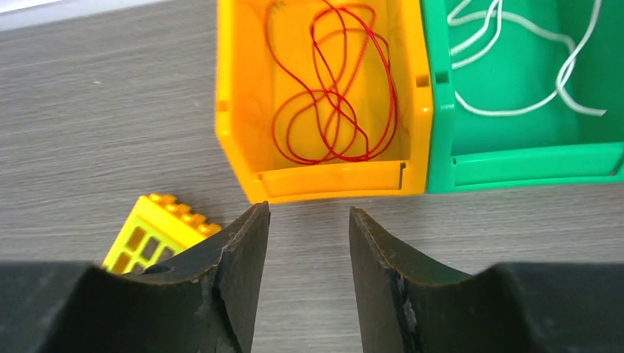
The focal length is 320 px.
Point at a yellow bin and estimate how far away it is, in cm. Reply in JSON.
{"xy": [326, 95], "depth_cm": 25.3}
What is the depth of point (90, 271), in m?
0.04
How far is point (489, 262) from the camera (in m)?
0.22
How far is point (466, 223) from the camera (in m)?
0.23
